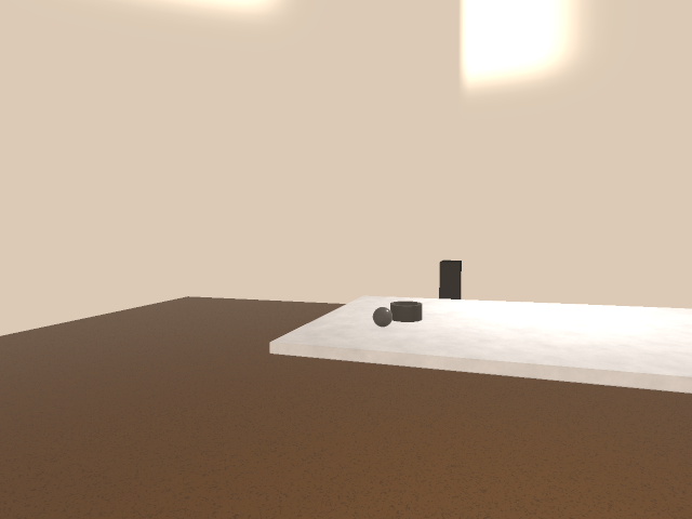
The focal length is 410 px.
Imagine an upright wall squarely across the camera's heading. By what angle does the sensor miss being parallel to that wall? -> Approximately 3°.
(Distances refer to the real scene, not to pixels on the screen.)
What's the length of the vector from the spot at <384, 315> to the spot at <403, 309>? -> Approximately 0.107 meters.
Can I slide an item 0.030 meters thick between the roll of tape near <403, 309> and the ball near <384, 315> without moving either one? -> Yes.
